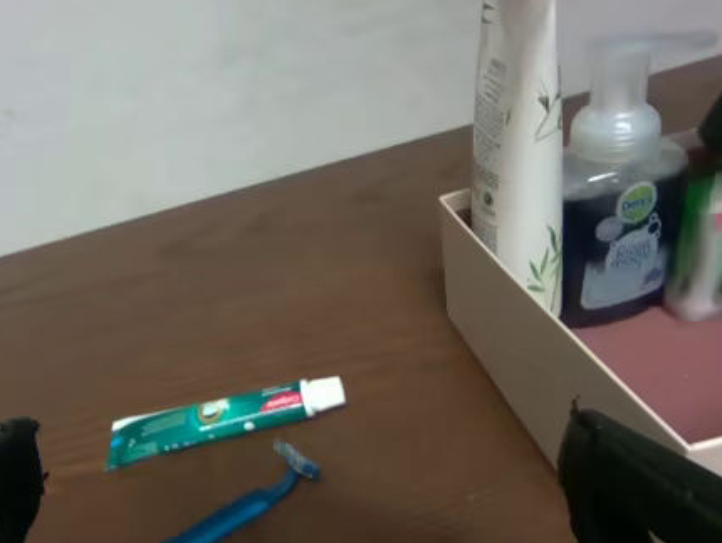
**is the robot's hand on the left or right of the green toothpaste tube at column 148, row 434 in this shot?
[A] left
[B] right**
B

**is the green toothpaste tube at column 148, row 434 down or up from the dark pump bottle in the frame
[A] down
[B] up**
A

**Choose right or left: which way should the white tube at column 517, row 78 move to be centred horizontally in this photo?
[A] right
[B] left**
B

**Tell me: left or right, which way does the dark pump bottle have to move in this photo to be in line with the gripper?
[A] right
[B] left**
B

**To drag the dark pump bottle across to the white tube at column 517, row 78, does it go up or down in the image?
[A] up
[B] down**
A

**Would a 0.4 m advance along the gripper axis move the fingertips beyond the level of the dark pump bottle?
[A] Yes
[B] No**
A

